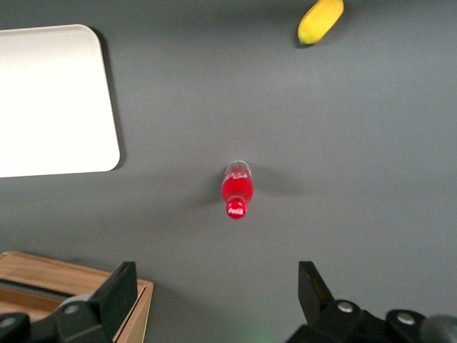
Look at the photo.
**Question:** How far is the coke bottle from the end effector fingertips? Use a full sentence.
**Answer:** The coke bottle lies roughly 25.9 cm from the fingertips.

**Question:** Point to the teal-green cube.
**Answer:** I can't tell, because I don't see any teal-green cube.

